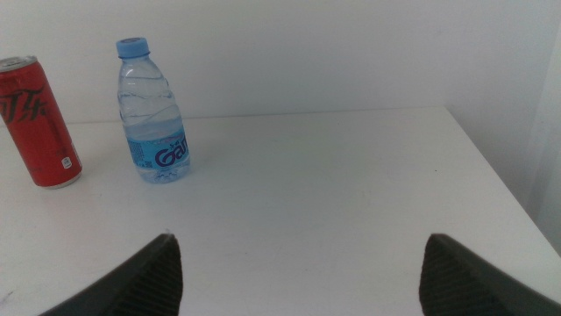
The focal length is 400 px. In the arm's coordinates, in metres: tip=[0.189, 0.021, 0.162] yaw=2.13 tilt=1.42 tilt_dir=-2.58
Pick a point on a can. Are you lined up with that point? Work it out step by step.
Can: at (39, 122)
Where the gripper would land if it went straight down: below the picture
Error right in the picture ~ -0.280 m
Error up in the picture ~ 0.320 m
Picture right, in the arm's axes = (cos(yaw), sin(yaw)) = (cos(2.13), sin(2.13)) = (-0.531, 0.848)
Picture up, in the arm's axes = (-sin(yaw), cos(yaw)) = (-0.848, -0.531)
Move = error right * picture right + error up * picture up = -0.280 * (-0.531, 0.848) + 0.320 * (-0.848, -0.531) = (-0.123, -0.407) m
New position = tip + move = (0.189, 0.021) + (-0.123, -0.407) = (0.066, -0.386) m
Distance to move = sqrt((-0.123)**2 + (-0.407)**2) = 0.425 m
Lined up (within 0.02 m)? 0.425 >= 0.02, so no
